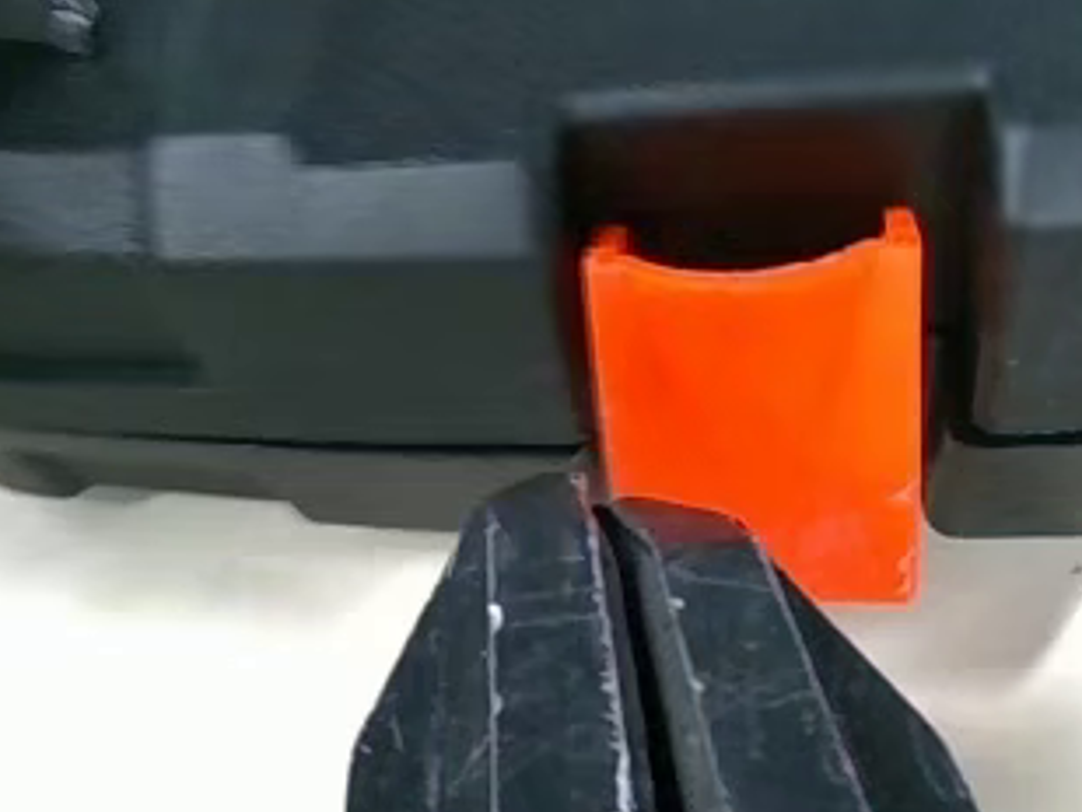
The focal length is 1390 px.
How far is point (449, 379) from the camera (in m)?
0.139
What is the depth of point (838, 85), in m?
0.115
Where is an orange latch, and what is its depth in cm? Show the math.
Position in the image: (761, 393)
Edge pixels: (597, 406), (922, 406)
Span in the image = 922 - 597 = 325 px
Real span ≈ 2.9 cm
Depth = focal length · real span / span in the image = 1390 · 2.9 / 325 = 12.4 cm
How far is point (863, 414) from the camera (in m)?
0.123
